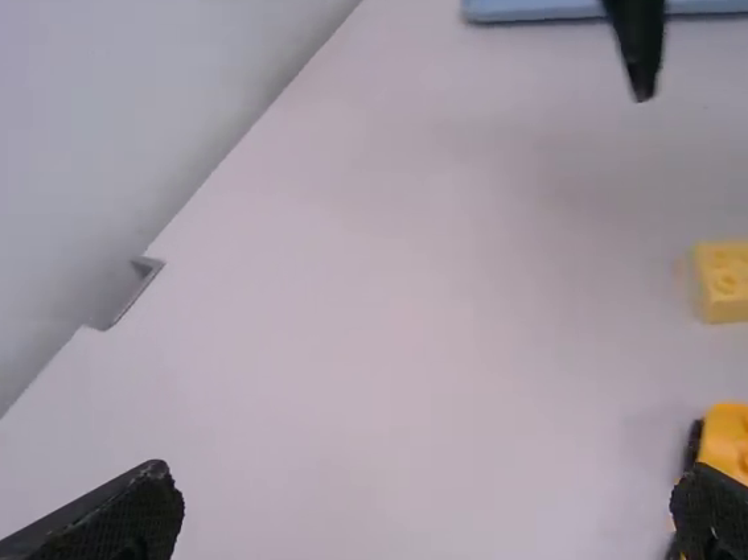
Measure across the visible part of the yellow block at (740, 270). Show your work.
Actual span ≈ 4.0 cm
Endpoints: (740, 242), (740, 321)
Span in the image = 321 - 242 = 79 px
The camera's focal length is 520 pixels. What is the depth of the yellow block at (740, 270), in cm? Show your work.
Distance = focal length * actual span / span in the image = 520 * 4.0 / 79 = 26.3 cm
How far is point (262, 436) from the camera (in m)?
0.280
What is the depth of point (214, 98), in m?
0.462
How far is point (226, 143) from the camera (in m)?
0.482
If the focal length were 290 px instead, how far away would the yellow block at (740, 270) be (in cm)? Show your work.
Distance = focal length * actual span / span in the image = 290 * 4.0 / 79 = 14.7 cm
